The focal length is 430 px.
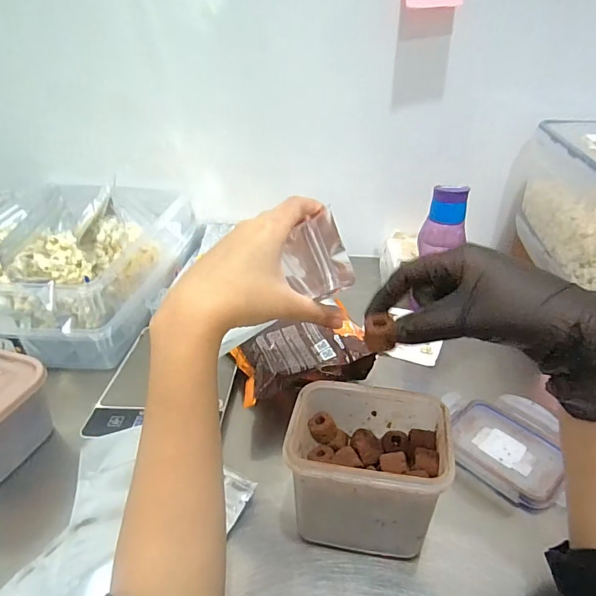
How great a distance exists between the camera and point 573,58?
647 mm

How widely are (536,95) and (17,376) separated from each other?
80.1cm

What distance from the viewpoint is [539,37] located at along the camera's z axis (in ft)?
2.080

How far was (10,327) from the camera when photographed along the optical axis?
1.825ft

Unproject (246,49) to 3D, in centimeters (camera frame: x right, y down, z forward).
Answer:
(-7.7, -38.5, 69.9)

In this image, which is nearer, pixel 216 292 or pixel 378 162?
pixel 216 292

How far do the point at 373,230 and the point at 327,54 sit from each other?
32.5 centimetres

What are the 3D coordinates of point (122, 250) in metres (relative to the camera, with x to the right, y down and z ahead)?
(-0.225, -0.060, 0.581)

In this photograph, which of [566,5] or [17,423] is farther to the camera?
[566,5]

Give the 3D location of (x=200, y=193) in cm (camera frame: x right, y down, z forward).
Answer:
(-17.5, -18.8, 81.3)

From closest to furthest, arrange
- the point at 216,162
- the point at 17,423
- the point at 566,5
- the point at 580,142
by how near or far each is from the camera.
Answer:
1. the point at 17,423
2. the point at 580,142
3. the point at 566,5
4. the point at 216,162

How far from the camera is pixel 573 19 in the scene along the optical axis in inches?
24.48

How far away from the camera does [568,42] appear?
2.084ft

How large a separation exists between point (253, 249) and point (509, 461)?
353 mm

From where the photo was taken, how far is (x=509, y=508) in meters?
0.404

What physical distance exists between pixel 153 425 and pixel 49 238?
1.245 feet

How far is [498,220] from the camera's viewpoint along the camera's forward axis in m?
0.748

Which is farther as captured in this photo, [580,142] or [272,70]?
[272,70]

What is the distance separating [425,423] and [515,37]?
59.7 cm

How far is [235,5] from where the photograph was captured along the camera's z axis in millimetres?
658

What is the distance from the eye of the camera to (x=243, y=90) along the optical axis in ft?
2.420

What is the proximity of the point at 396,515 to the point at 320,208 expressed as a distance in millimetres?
249

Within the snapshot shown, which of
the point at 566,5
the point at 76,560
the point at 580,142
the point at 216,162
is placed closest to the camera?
the point at 76,560
